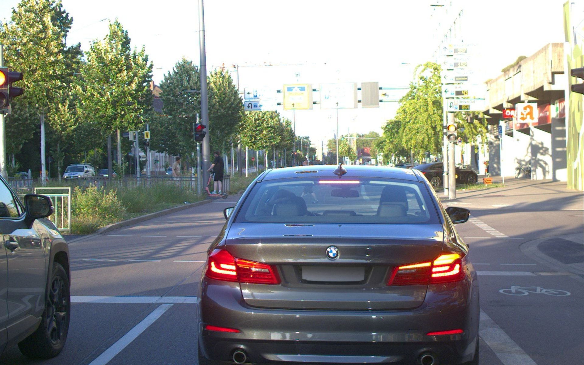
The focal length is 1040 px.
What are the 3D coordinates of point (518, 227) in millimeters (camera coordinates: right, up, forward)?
(5129, -1083, 23443)

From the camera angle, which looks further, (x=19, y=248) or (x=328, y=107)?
(x=328, y=107)

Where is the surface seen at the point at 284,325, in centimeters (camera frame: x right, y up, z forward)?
(-3, -84, 605)

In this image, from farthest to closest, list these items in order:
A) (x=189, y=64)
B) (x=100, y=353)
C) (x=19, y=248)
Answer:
(x=189, y=64) > (x=100, y=353) > (x=19, y=248)

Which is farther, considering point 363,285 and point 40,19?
point 40,19

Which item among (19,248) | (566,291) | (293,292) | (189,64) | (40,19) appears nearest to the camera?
(293,292)

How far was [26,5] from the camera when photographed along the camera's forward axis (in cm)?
2735

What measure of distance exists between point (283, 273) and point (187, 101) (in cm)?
4764

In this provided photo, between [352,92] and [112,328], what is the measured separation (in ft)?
222

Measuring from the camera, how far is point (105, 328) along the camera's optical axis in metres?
9.53

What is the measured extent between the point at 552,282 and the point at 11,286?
8415 mm

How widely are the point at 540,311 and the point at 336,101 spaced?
217ft

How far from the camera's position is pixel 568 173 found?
56173mm

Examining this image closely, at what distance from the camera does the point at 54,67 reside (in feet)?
90.3

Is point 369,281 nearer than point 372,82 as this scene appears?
Yes

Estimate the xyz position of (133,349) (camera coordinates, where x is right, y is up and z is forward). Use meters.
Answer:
(-1.27, -1.38, 8.45)

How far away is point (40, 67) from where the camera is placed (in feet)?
93.7

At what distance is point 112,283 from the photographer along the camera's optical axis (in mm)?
12871

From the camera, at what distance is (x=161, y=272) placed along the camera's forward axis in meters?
14.1

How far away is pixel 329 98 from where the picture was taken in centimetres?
7618

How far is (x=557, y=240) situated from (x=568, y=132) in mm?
37892

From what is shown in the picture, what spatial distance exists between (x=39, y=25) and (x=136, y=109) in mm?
9215

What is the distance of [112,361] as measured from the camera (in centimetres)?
788
